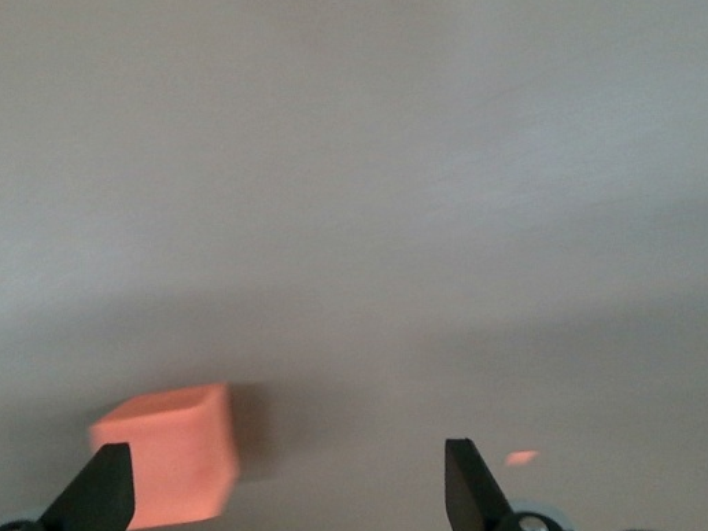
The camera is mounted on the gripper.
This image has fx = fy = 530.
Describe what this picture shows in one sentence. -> Two dark gripper fingers are spread apart over a plain grey surface, with an orange block near the left finger and a small orange patch near the right one.
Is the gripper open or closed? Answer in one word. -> Open
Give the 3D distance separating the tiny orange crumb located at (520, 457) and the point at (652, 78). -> About 10.0 in
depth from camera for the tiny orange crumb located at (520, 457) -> About 13.8 in
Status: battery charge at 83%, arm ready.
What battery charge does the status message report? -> The battery charge is 83%.
